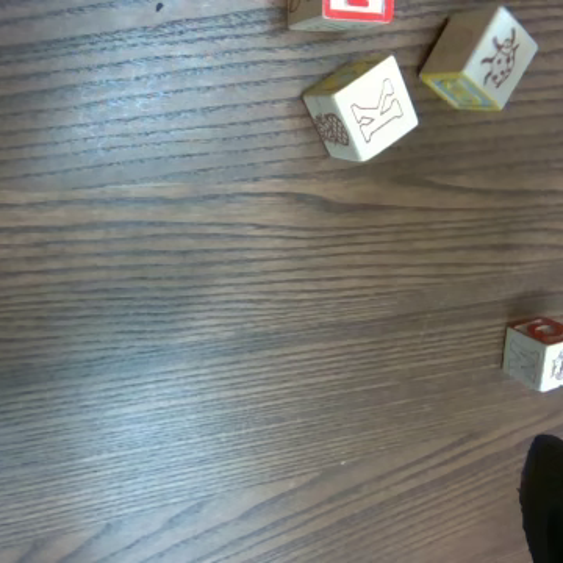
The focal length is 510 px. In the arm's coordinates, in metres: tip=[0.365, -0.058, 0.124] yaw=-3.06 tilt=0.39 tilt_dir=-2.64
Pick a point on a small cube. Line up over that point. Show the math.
Small cube: pixel (485, 49)
Where the gripper would land: (136, 273)
Gap right in the image: about 0.141 m
Gap up in the image: about 0.092 m
Image right, in the arm's axes = (cos(yaw), sin(yaw)) = (cos(-3.06), sin(-3.06)) = (-0.997, -0.082)
Image up, in the arm's axes = (-sin(yaw), cos(yaw)) = (0.082, -0.997)
Move = gap right * image right + gap up * image up = 0.141 * (-0.997, -0.082) + 0.092 * (0.082, -0.997) = (-0.133, -0.103) m
Goal = tip + move = (0.365, -0.058) + (-0.133, -0.103) = (0.232, -0.161) m
Length of the move = sqrt((-0.133)^2 + (-0.103)^2) = 0.168 m
Lined up already (within 0.02 m)? 0.168 >= 0.02, so no
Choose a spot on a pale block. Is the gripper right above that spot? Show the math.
Pale block: pixel (360, 103)
Where the gripper would land: (136, 273)
Gap right in the image: about 0.084 m
Gap up in the image: about 0.068 m
Image right, in the arm's axes = (cos(yaw), sin(yaw)) = (cos(-3.06), sin(-3.06)) = (-0.997, -0.082)
Image up, in the arm's axes = (-sin(yaw), cos(yaw)) = (0.082, -0.997)
Move = gap right * image right + gap up * image up = 0.084 * (-0.997, -0.082) + 0.068 * (0.082, -0.997) = (-0.078, -0.075) m
Goal = tip + move = (0.365, -0.058) + (-0.078, -0.075) = (0.287, -0.133) m
Length of the move = sqrt((-0.078)^2 + (-0.075)^2) = 0.108 m
Lined up (within 0.02 m)? 0.108 >= 0.02, so no
